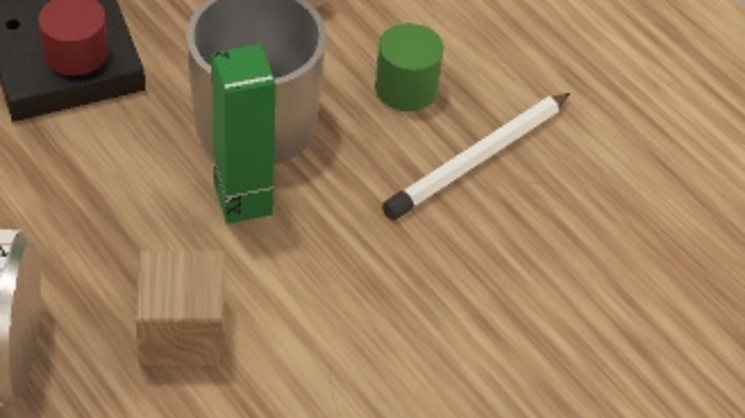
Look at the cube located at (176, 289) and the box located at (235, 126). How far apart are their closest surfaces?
Approx. 4.2 cm.
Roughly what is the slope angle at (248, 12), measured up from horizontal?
Approx. 89°.
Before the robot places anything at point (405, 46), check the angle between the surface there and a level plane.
Approx. 0°.
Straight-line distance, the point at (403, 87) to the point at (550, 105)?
Approx. 7.4 cm.
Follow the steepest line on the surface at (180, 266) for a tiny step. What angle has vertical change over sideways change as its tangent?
Approx. 0°.
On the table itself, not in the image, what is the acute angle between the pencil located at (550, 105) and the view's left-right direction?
Approx. 41°.
